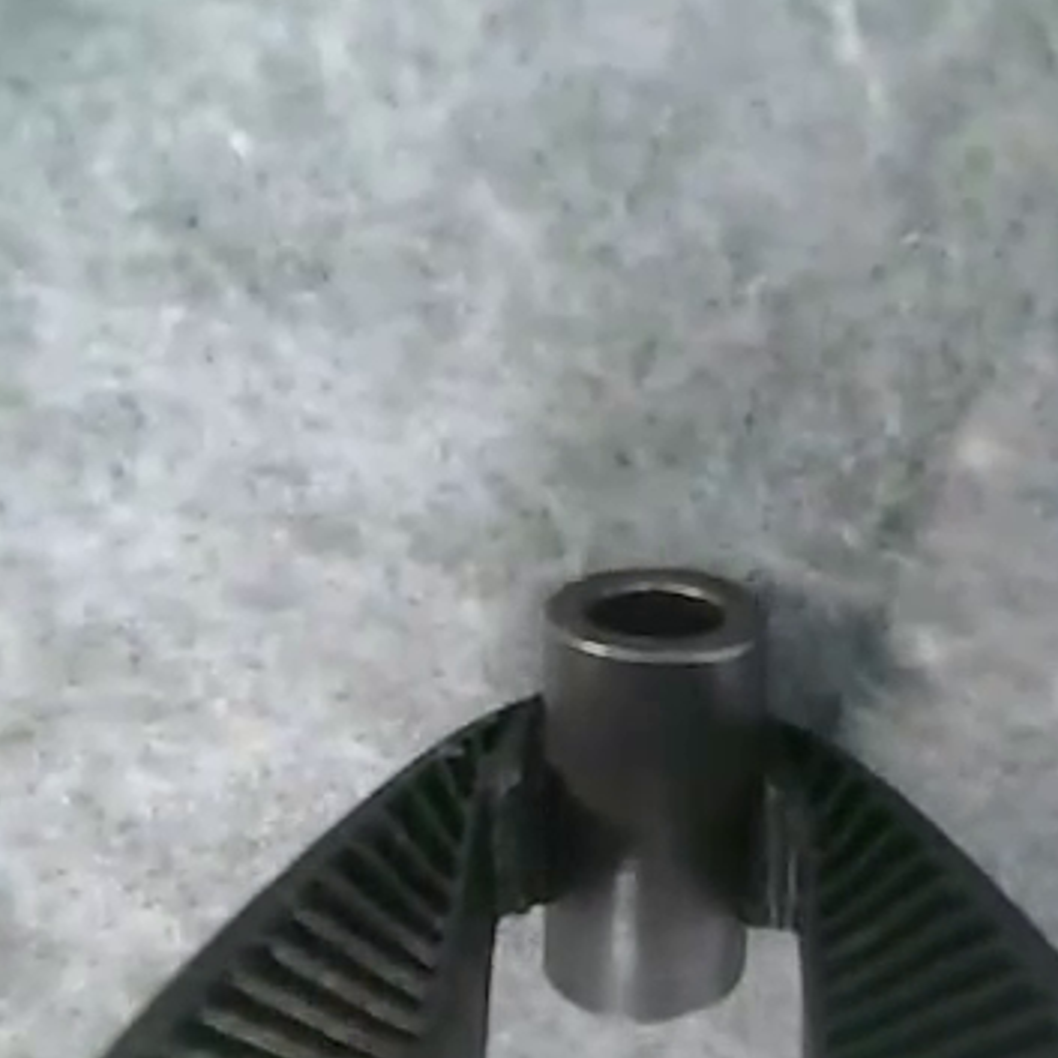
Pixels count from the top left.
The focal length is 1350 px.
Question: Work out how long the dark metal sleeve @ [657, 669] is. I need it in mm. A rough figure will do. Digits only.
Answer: 38

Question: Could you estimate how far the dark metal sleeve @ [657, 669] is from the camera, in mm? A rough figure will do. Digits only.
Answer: 105

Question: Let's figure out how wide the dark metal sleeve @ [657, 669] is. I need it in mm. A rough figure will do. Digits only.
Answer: 16

